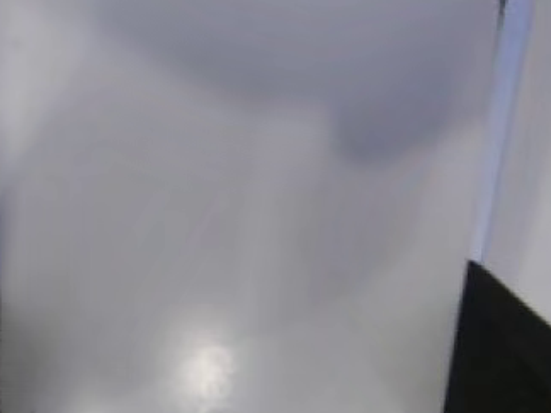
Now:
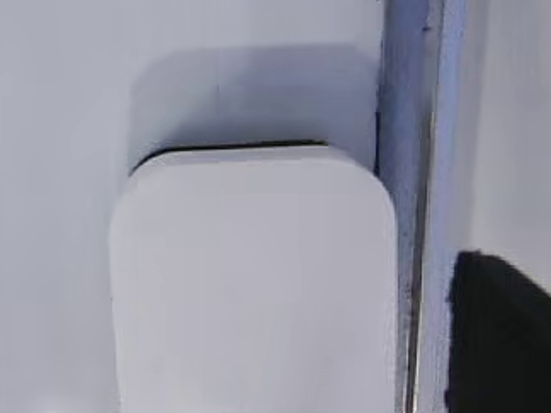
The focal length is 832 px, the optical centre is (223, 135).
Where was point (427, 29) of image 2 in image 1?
out of view
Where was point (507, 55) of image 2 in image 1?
out of view
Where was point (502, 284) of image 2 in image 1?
on the gripper
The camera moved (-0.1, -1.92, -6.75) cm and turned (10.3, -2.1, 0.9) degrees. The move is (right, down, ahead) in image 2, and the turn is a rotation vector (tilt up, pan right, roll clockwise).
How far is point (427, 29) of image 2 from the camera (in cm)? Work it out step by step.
Match in image 1: out of view, so can't triangulate
Depth ≈ 20.5 cm
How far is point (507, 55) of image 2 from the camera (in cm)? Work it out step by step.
Match in image 1: out of view, so can't triangulate
Depth ≈ 21.0 cm
